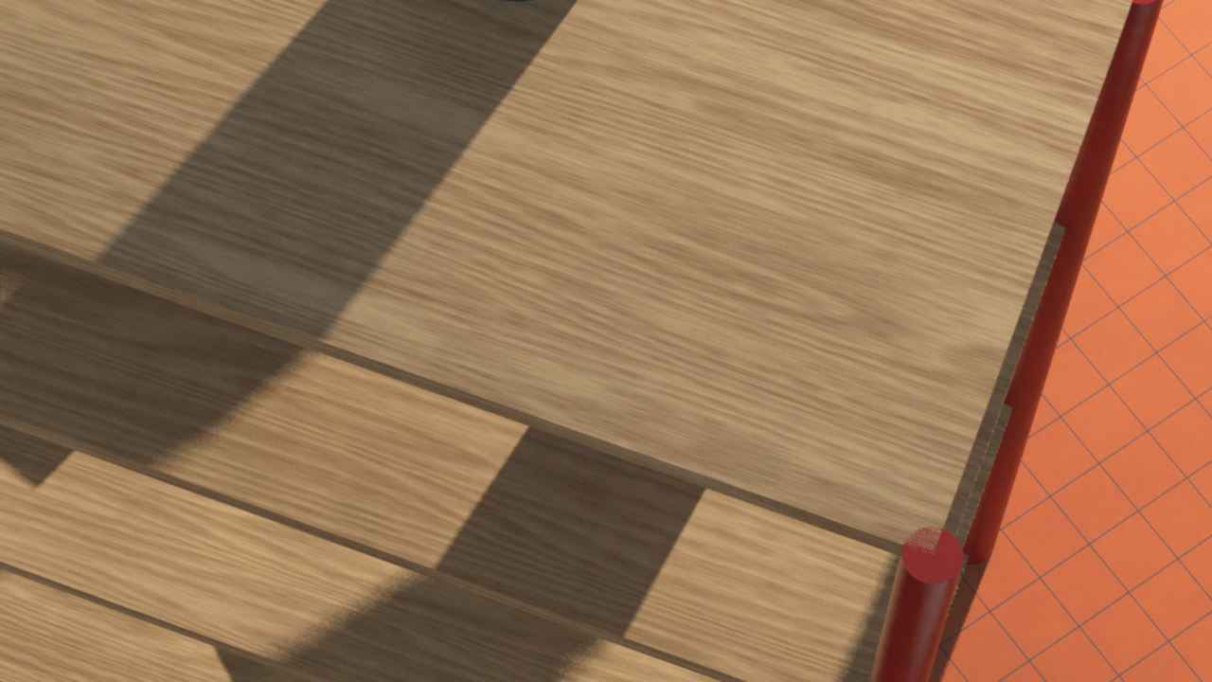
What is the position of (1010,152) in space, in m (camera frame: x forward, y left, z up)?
(1.328, -0.149, 0.070)

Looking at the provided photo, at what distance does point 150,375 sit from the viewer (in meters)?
1.486

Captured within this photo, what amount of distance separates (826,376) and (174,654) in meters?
0.633

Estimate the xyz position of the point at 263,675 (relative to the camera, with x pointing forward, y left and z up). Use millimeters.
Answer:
(1823, 173, -169)

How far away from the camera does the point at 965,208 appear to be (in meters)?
1.318

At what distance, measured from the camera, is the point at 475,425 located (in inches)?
58.25

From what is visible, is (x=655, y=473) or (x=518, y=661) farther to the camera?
(x=518, y=661)

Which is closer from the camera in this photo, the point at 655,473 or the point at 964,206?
the point at 964,206

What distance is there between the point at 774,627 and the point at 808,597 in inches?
0.75

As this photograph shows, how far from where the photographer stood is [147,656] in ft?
5.993

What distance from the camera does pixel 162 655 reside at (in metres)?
1.827

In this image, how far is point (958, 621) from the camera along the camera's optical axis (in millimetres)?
1854

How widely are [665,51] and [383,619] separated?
39.7 cm

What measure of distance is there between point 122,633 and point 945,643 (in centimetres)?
42.0

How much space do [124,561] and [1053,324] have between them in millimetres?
435

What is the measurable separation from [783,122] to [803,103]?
1.1 cm

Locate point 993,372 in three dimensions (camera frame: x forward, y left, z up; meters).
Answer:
(1.290, -0.139, -0.011)

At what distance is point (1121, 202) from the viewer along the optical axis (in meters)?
1.960

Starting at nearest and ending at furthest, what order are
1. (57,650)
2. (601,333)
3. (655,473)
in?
(601,333), (655,473), (57,650)

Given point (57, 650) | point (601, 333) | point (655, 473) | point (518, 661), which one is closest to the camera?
point (601, 333)

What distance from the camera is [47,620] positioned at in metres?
1.834

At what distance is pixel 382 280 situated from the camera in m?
1.301
